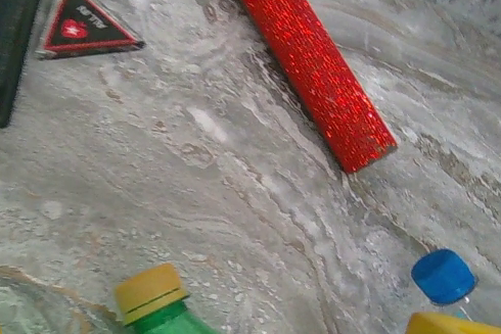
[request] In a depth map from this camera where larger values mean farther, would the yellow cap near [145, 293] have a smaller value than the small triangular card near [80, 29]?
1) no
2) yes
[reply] 2)
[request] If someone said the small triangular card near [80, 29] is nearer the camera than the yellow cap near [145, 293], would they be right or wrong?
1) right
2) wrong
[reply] 2)
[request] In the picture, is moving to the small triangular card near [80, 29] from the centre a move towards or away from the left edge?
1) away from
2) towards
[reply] 2)
